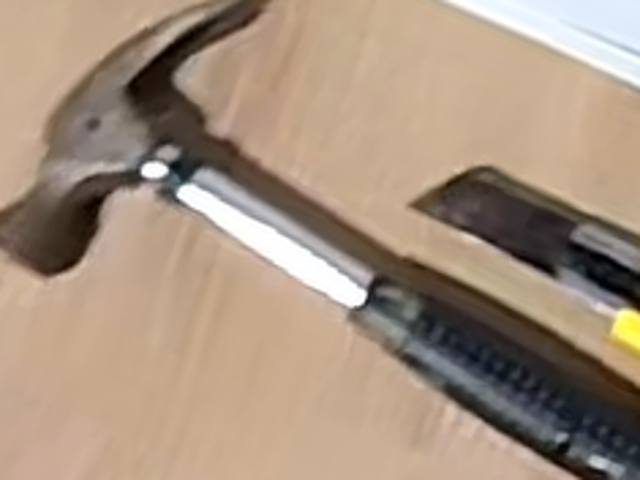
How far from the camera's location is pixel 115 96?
471mm

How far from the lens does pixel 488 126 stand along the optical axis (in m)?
0.485

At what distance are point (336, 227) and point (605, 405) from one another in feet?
0.282

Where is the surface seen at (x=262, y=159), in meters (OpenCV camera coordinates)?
(-0.015, -0.022, 0.486)

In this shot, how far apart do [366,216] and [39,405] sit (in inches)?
3.87

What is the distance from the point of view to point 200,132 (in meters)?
0.483

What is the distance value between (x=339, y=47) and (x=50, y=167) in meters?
0.087

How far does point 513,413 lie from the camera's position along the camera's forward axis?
1.487 ft

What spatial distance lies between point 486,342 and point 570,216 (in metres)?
0.044

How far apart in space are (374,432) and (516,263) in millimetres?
58

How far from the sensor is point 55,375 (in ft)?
1.544

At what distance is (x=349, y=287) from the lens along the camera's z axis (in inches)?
18.20

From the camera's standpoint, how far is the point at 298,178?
19.04 inches

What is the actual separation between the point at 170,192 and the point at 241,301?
34mm

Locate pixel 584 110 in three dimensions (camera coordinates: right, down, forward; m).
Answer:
(0.073, -0.036, 0.486)

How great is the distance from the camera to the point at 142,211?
0.470 metres

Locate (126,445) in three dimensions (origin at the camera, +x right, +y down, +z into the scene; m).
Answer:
(-0.050, 0.053, 0.468)

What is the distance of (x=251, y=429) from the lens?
466mm
